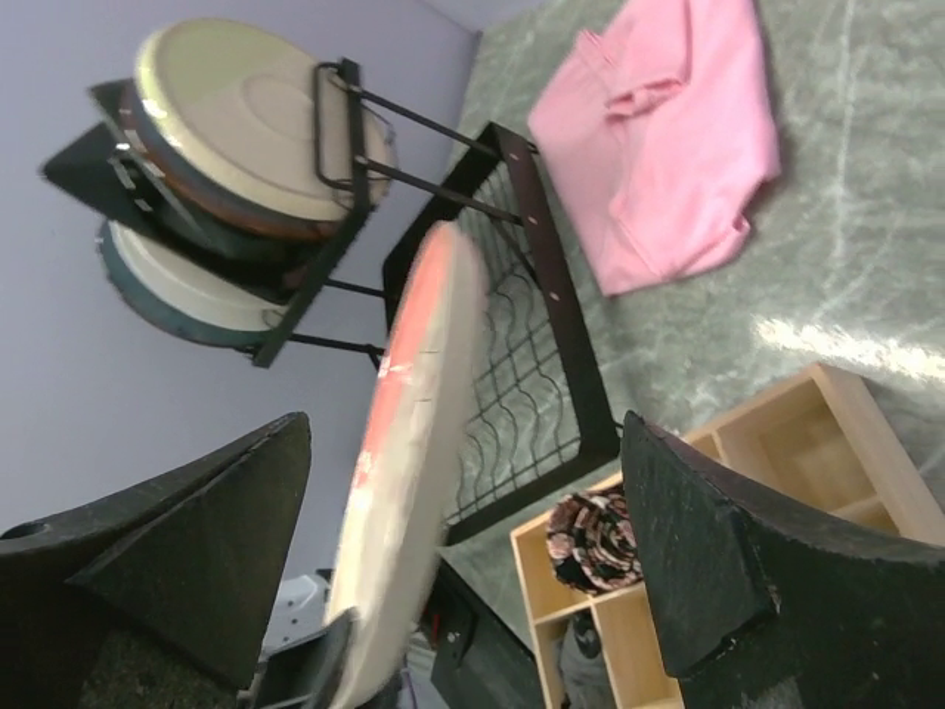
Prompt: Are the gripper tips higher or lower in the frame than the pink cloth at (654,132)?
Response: Lower.

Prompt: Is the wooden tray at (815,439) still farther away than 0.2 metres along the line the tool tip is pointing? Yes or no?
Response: No.

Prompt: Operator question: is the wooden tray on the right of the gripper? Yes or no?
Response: Yes.

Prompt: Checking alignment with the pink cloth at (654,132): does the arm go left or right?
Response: Right.

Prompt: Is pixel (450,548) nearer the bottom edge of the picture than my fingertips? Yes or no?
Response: Yes.

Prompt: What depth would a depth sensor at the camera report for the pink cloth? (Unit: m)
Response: Roughly 0.507 metres.

